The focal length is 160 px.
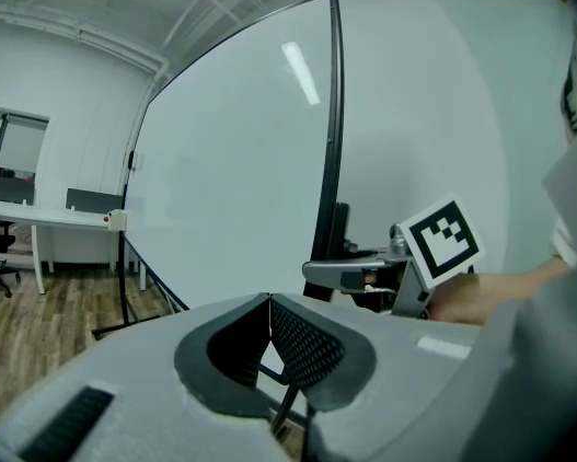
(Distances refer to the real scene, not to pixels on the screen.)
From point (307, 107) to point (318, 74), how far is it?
7.4 cm

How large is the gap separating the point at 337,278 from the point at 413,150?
568mm

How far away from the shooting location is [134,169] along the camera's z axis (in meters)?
0.76

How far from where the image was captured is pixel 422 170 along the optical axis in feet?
1.49

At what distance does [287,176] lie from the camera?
0.25 m

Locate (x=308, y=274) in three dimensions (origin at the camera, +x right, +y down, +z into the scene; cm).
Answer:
(2.5, 5.4, 20.3)

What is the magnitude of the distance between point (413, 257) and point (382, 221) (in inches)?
17.88

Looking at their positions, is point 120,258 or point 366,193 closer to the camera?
point 366,193

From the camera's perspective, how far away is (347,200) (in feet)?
1.93

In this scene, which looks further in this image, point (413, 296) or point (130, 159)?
point (130, 159)

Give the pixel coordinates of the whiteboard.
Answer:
(238,177)

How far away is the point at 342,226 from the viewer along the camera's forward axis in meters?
0.20

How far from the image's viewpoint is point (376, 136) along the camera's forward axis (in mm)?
524

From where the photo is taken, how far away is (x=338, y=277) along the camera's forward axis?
181mm

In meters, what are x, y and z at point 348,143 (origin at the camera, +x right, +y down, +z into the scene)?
(0.241, -0.332, 0.577)

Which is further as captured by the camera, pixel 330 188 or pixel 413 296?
pixel 330 188

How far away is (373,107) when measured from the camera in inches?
20.34

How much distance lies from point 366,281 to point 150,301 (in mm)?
2000
